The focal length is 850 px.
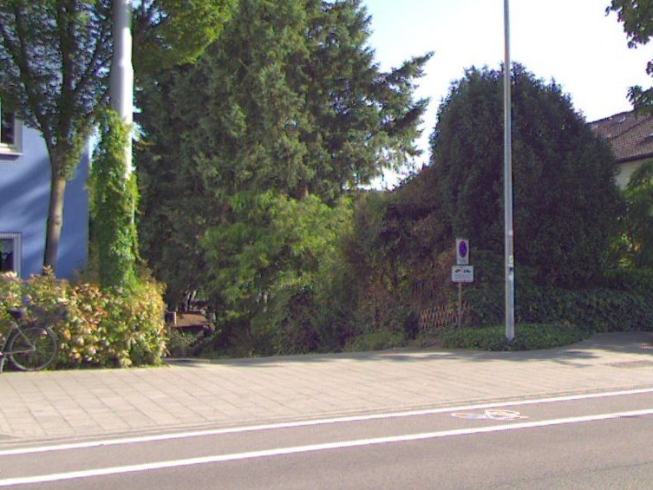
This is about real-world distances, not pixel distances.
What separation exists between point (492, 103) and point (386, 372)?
9.26 meters

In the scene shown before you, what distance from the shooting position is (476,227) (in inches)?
794

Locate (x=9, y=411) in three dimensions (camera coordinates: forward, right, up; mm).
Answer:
(9819, -3576, -1814)

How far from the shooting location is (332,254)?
2473 centimetres

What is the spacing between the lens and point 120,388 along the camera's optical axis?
11.4 meters

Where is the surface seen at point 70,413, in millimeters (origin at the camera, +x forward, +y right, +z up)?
(9872, -2902, -1844)

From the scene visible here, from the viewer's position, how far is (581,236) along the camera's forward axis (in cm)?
2061

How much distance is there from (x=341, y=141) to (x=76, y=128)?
654 inches

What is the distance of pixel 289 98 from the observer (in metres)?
30.2

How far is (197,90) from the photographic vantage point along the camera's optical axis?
35.0 metres

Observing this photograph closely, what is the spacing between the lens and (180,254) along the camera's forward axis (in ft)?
108

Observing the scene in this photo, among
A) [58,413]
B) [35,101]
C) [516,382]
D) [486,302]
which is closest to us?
[58,413]

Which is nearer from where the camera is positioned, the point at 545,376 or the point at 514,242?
the point at 545,376

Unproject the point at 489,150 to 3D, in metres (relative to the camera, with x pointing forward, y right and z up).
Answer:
(20.04, 3.87, 2.15)

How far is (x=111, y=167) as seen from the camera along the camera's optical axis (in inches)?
544

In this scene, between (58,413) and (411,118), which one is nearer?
(58,413)

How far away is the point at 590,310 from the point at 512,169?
4458 mm

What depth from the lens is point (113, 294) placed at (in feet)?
44.6

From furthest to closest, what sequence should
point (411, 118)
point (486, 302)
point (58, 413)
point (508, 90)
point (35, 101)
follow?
point (411, 118), point (508, 90), point (486, 302), point (35, 101), point (58, 413)

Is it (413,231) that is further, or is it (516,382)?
(413,231)

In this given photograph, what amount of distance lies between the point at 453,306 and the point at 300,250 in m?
13.0

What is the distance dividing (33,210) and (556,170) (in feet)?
37.0

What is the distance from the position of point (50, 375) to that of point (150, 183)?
24633 mm
